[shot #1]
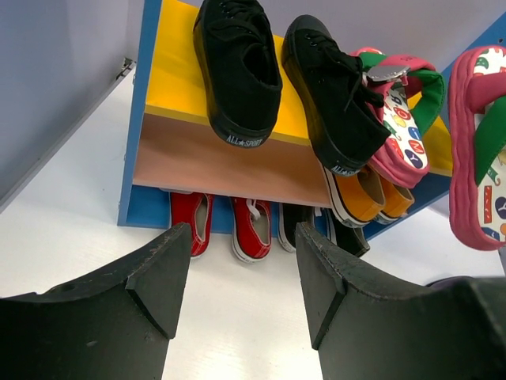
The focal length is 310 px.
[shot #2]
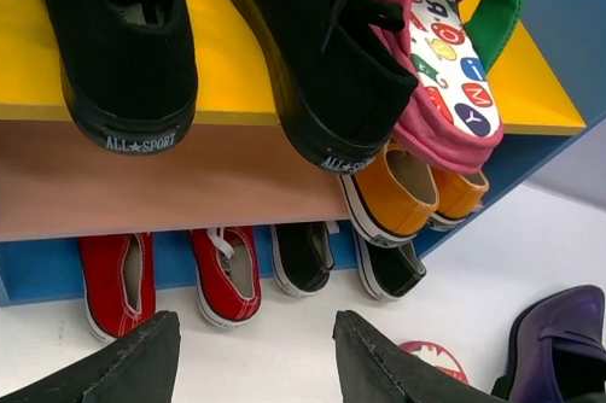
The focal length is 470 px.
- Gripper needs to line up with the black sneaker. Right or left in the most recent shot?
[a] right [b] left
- [b] left
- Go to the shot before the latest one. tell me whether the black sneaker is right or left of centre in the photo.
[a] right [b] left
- [a] right
